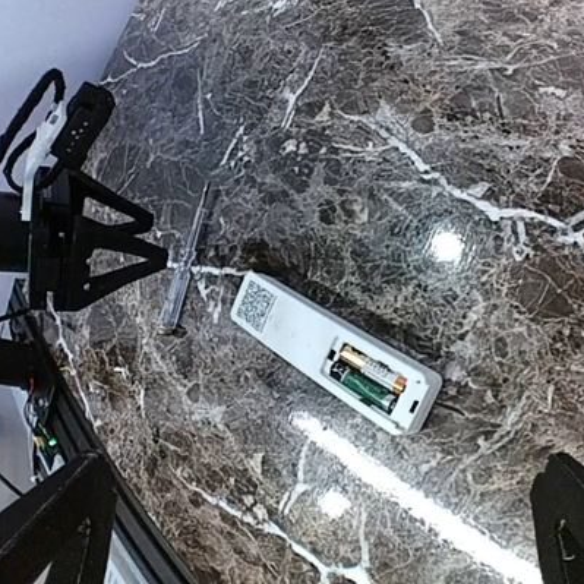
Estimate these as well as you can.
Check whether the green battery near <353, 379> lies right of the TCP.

Yes.

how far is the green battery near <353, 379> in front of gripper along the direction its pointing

~5.4 inches.

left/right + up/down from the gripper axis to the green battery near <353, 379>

Right by 0.6 inches, down by 3.6 inches.

